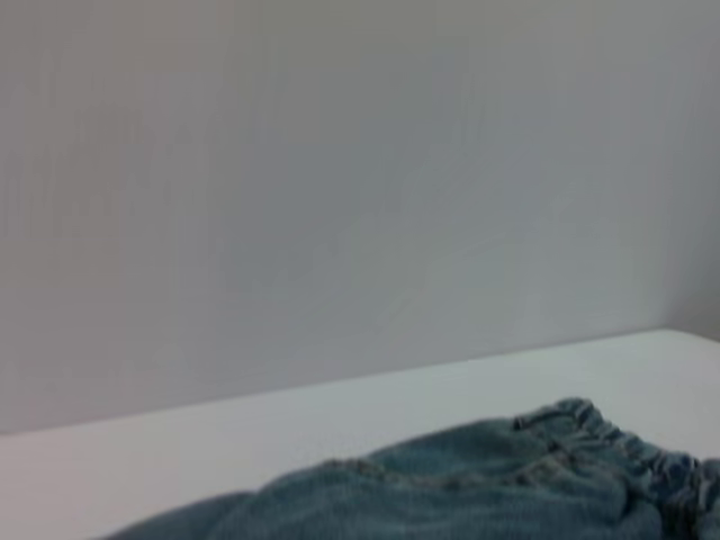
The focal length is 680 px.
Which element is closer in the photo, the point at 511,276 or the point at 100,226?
the point at 100,226

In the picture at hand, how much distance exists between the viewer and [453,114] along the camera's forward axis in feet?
1.526

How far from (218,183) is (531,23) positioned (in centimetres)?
25.8

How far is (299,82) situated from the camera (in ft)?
1.274

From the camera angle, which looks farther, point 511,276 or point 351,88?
point 511,276

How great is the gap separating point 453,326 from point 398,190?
137 mm

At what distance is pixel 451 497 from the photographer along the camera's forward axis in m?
0.335

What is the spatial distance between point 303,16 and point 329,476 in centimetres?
24.4

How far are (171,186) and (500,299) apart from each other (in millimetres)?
302

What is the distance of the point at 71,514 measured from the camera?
1.029 ft

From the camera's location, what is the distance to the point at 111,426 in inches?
15.02

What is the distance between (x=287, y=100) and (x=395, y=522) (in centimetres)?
23.0

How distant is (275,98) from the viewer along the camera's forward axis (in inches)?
15.05

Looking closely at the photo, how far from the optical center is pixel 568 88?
527 millimetres

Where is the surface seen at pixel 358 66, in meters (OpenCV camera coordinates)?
(0.004, -0.122, 0.408)

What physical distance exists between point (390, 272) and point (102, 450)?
21.6 centimetres

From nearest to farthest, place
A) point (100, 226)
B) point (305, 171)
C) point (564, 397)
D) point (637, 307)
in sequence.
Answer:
point (100, 226) → point (305, 171) → point (564, 397) → point (637, 307)

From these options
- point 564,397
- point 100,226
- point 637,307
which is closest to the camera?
point 100,226

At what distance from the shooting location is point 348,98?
41.0cm

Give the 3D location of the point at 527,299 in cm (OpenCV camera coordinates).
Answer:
(14.9, 2.3, 58.4)

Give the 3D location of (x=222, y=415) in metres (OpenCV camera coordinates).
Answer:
(-0.079, 0.087, 0.419)

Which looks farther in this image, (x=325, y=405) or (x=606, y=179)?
(x=606, y=179)

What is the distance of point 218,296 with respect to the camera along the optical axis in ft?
1.309
